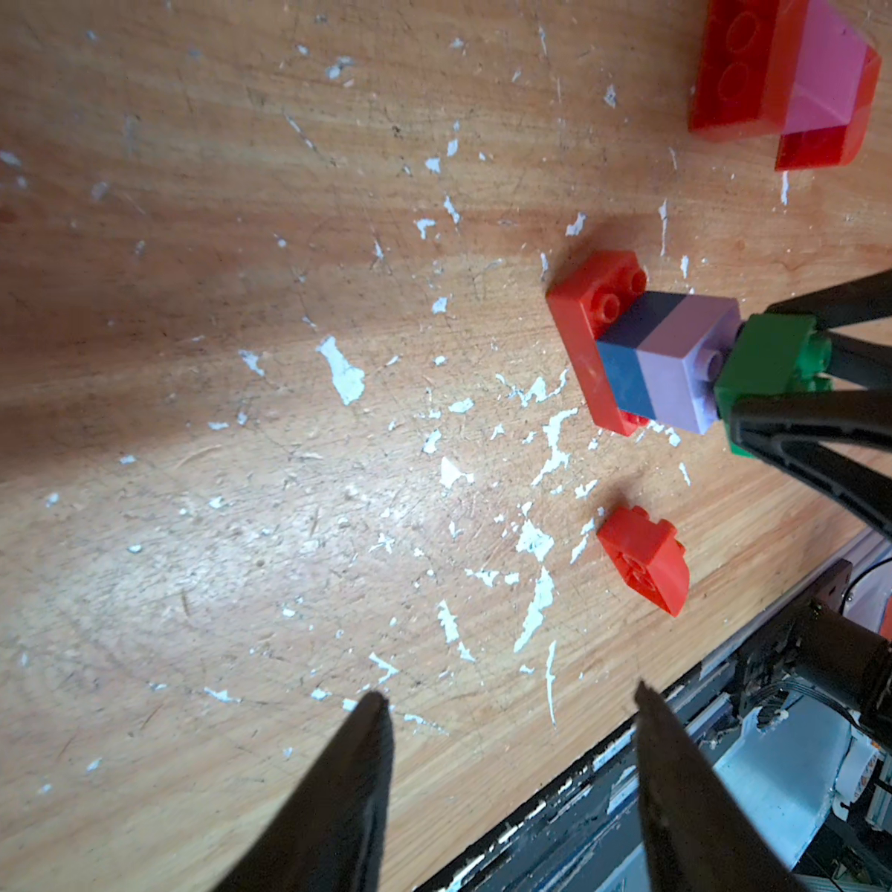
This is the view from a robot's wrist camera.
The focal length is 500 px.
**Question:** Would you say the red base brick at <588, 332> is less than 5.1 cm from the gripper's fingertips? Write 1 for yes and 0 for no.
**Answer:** 0

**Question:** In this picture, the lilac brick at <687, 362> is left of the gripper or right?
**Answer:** right

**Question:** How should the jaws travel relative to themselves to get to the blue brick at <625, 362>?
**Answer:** right: 4.3 cm, then up: 2.9 cm, then forward: 10.7 cm

